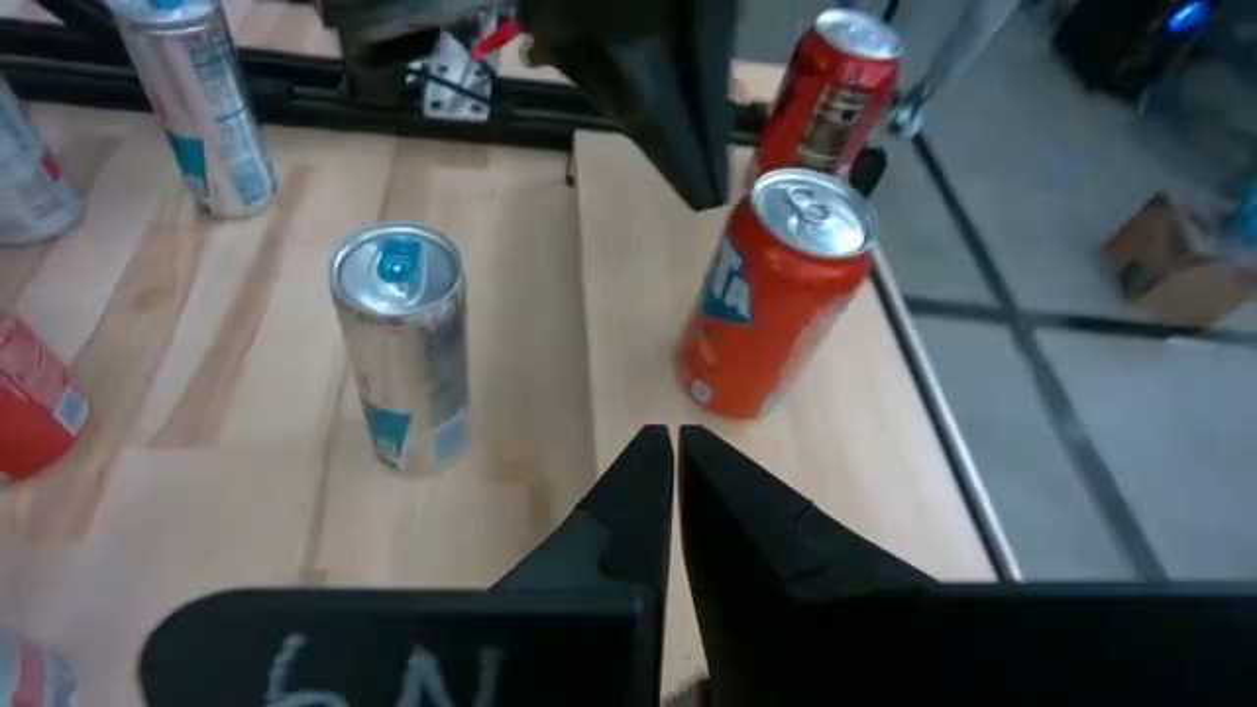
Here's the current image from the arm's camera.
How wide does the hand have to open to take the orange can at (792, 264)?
The width of the orange can at (792, 264) is 5.9 cm.

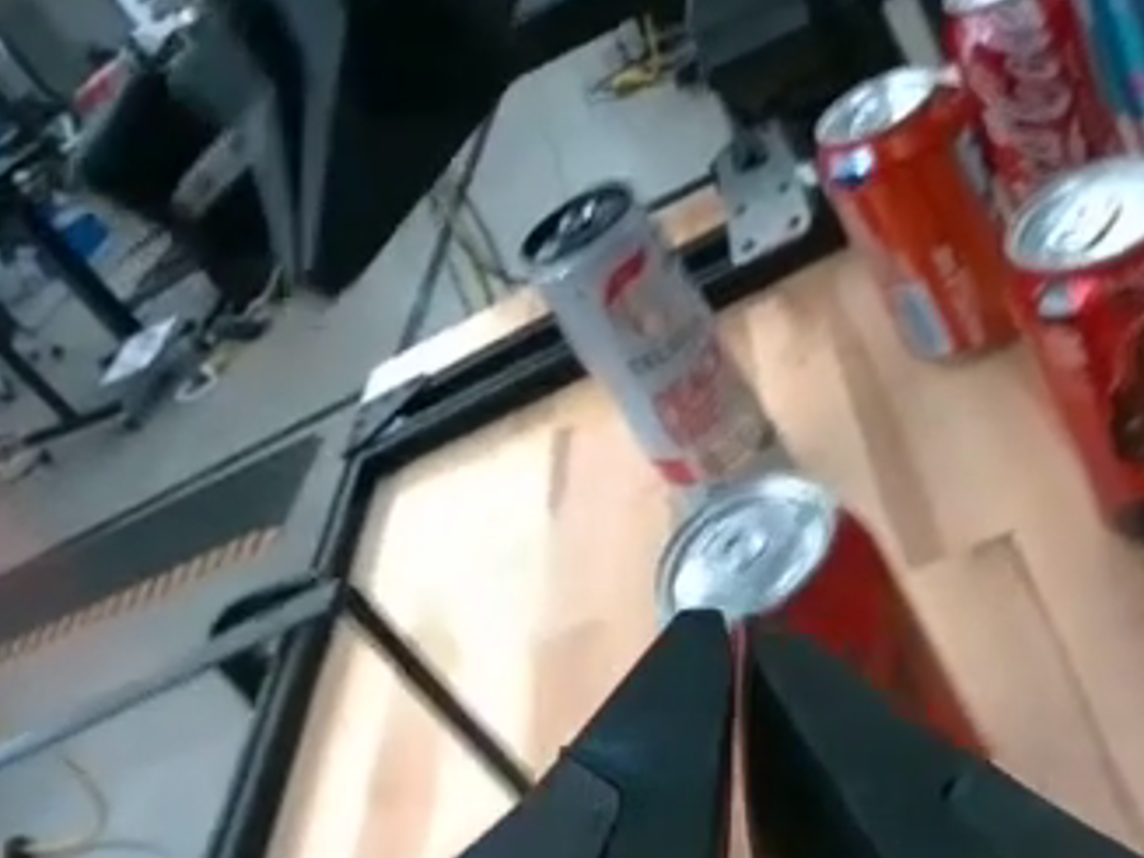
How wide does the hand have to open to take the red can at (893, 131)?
The width of the red can at (893, 131) is 6.4 cm.

